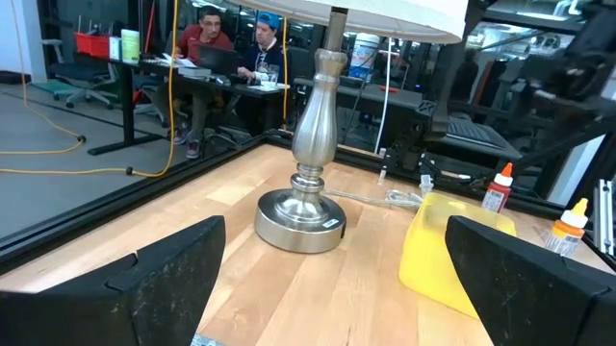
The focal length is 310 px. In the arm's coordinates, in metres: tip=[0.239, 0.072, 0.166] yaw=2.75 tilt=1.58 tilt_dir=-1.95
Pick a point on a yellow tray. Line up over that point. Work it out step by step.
Yellow tray: at (428, 277)
Spot straight below the gripper: below the image
Gap right in the image ≈ 0.158 m
Gap up in the image ≈ 0.207 m
Image right, in the arm's axes = (cos(yaw), sin(yaw)) = (cos(2.75), sin(2.75)) = (-0.924, 0.382)
Image up, in the arm's axes = (-sin(yaw), cos(yaw)) = (-0.382, -0.924)
Move = gap right * image right + gap up * image up = 0.158 * (-0.924, 0.382) + 0.207 * (-0.382, -0.924) = (-0.225, -0.131) m
Goal = tip + move = (0.239, 0.072) + (-0.225, -0.131) = (0.014, -0.059) m
Length of the move = sqrt((-0.225)^2 + (-0.131)^2) = 0.260 m
Lined up before the move (within 0.02 m)? 0.260 >= 0.02, so no
